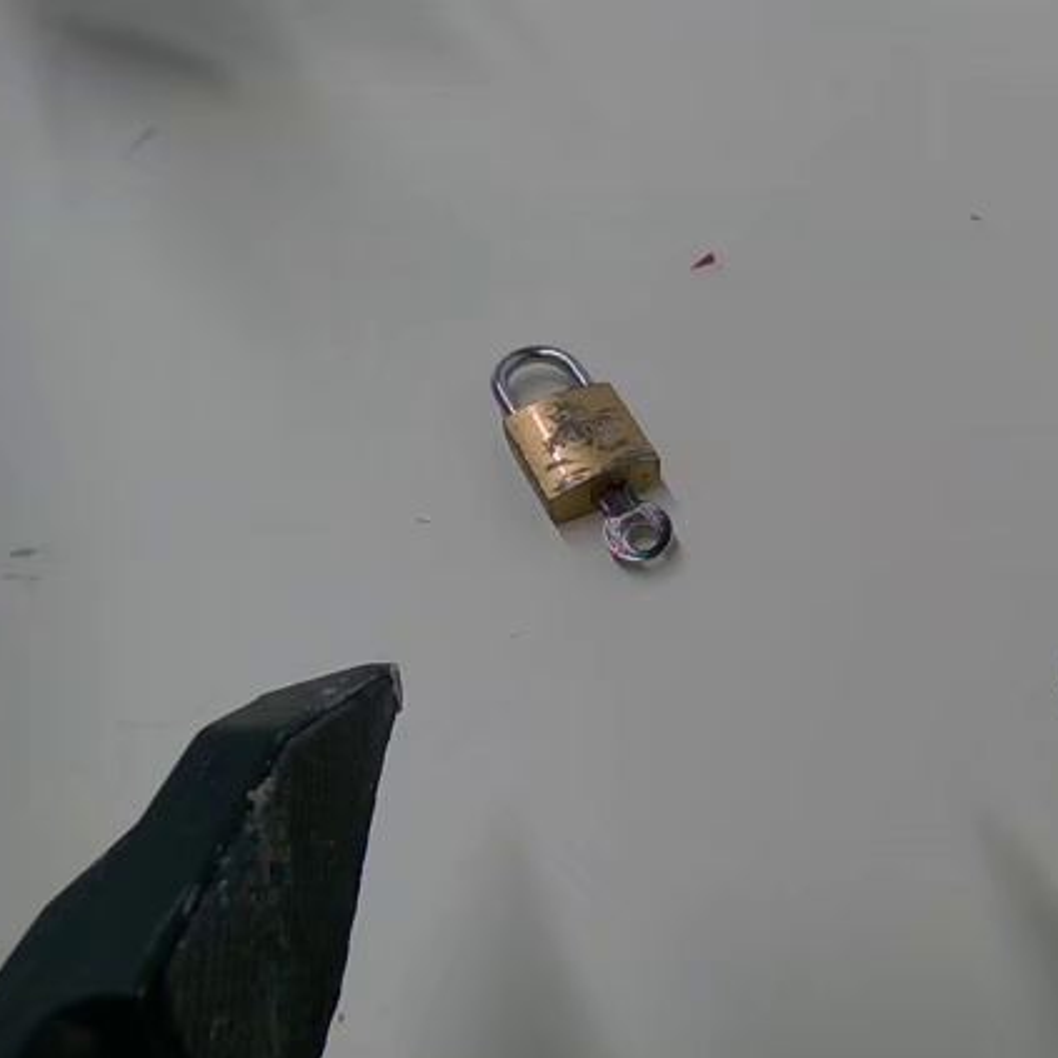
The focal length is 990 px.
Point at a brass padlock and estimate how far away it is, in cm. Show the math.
Location: (586, 456)
Edges: (532, 488), (636, 422)
Size in the image = √((636 - 532)² + (488 - 422)²) = 123 px
Physical size ≈ 2.4 cm
Depth = focal length · physical size / size in the image = 990 · 2.4 / 123 = 19.3 cm
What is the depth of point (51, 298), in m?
0.22
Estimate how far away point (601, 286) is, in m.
0.22
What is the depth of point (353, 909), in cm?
9.0
